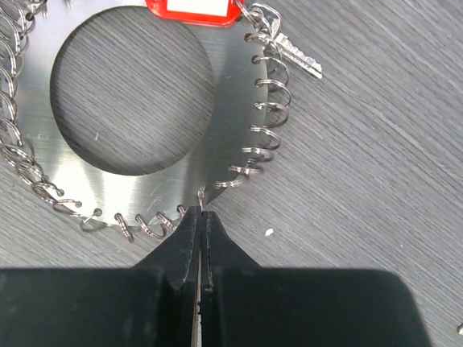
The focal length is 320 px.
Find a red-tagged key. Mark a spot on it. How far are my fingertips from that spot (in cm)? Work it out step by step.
Where the fingertips would meet: pixel (200, 218), depth ≈ 14.9 cm
Red-tagged key: pixel (208, 6), depth ≈ 15.1 cm
Forward = object depth - fingertip depth = 15.1 - 14.9 = 0.2 cm
Right of the fingertips ≈ 0.4 cm
Down from the fingertips ≈ -10.2 cm
Straight-line distance = √(forward² + right² + down²) = √(0.2² + 0.4² + (-10.2)²) = 10.2 cm
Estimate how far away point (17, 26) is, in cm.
16.2
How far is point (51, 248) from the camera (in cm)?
18.9
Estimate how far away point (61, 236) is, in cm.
18.8
